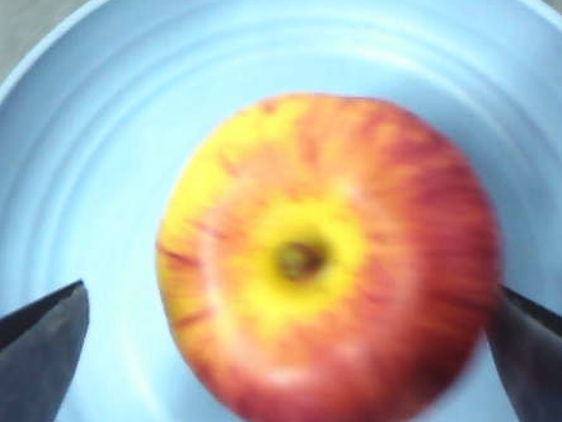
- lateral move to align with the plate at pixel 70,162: left by 2.9 in
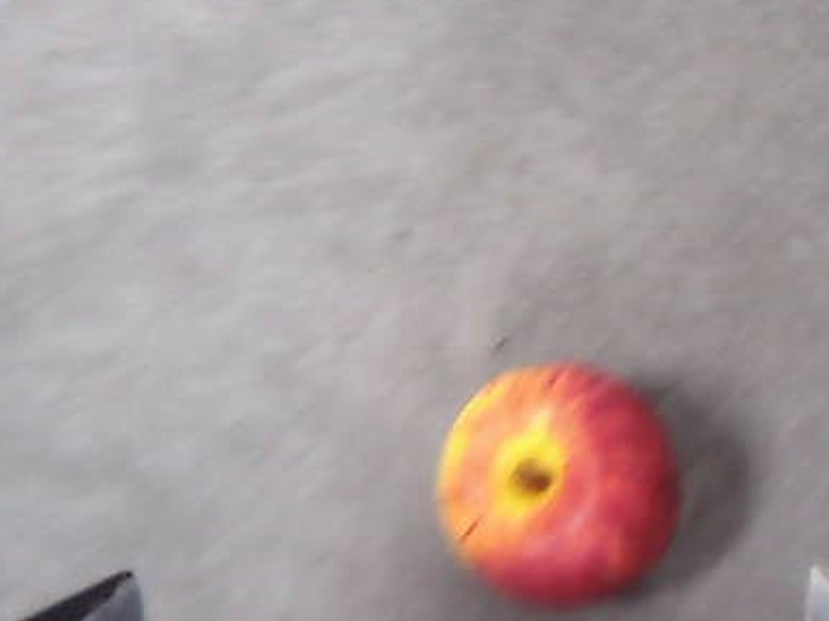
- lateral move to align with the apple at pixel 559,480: right by 0.9 in
